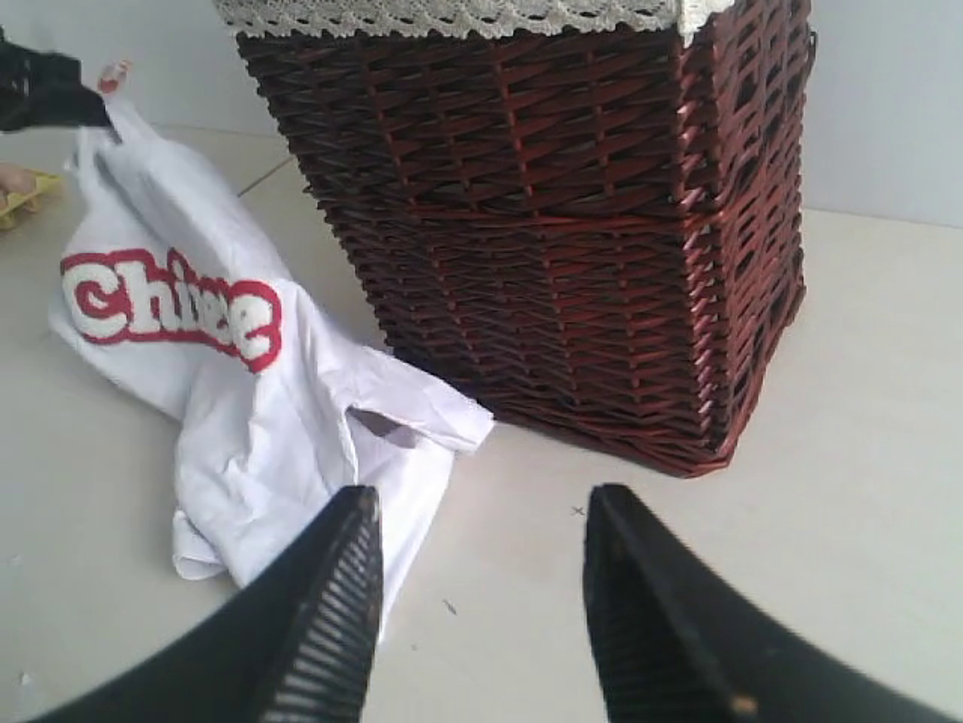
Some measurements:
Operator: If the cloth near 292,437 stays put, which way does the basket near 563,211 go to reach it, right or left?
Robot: left
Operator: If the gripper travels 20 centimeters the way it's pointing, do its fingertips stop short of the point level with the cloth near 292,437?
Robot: yes
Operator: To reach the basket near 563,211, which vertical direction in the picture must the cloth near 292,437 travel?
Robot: up
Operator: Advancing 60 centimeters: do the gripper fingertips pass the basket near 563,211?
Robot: yes
